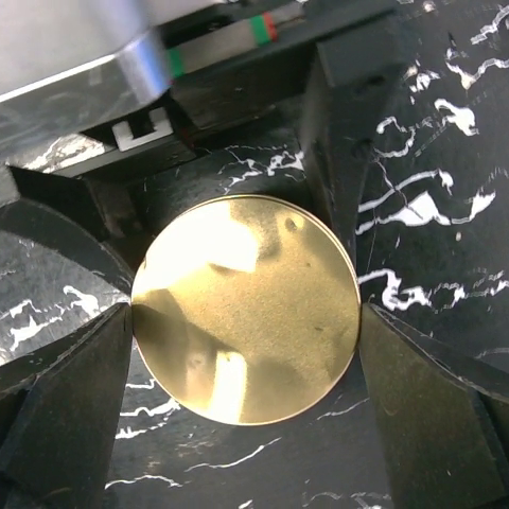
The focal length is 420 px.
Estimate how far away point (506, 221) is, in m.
0.20
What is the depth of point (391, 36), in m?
0.10
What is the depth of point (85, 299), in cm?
22.0
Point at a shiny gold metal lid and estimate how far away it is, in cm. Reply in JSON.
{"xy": [245, 297], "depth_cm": 14.4}
